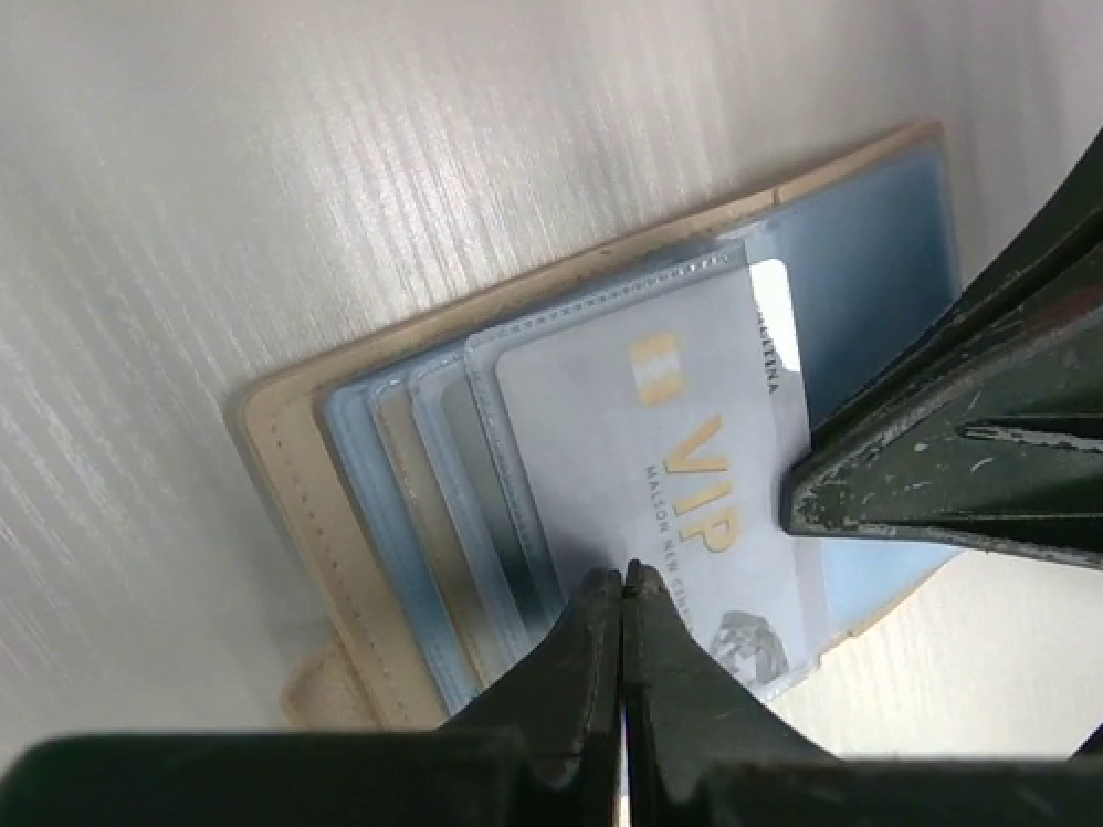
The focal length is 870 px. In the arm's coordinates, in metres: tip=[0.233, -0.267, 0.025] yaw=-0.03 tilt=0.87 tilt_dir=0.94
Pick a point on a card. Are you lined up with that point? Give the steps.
Card: at (650, 452)
Going straight down, the gripper lands at: (580, 568)
Error right in the image ~ 0.010 m
Error up in the image ~ 0.022 m
Image right, in the arm's axes = (cos(yaw), sin(yaw)) = (cos(-0.03), sin(-0.03)) = (1.000, -0.030)
Image up, in the arm's axes = (-sin(yaw), cos(yaw)) = (0.030, 1.000)
Move = error right * image right + error up * image up = 0.010 * (1.000, -0.030) + 0.022 * (0.030, 1.000) = (0.011, 0.022) m
New position = tip + move = (0.233, -0.267) + (0.011, 0.022) = (0.244, -0.245) m
Length of the move = sqrt(0.011**2 + 0.022**2) = 0.025 m
Lined up (within 0.02 m)? 0.025 >= 0.02, so no
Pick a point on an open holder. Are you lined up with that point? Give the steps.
Open holder: at (288, 421)
Going straight down, the gripper lands at: (580, 568)
Error right in the image ~ -0.051 m
Error up in the image ~ 0.031 m
Image right, in the arm's axes = (cos(yaw), sin(yaw)) = (cos(-0.03), sin(-0.03)) = (1.000, -0.030)
Image up, in the arm's axes = (-sin(yaw), cos(yaw)) = (0.030, 1.000)
Move = error right * image right + error up * image up = -0.051 * (1.000, -0.030) + 0.031 * (0.030, 1.000) = (-0.050, 0.033) m
New position = tip + move = (0.233, -0.267) + (-0.050, 0.033) = (0.183, -0.234) m
Length of the move = sqrt((-0.050)**2 + 0.033**2) = 0.060 m
Lined up (within 0.02 m)? 0.060 >= 0.02, so no
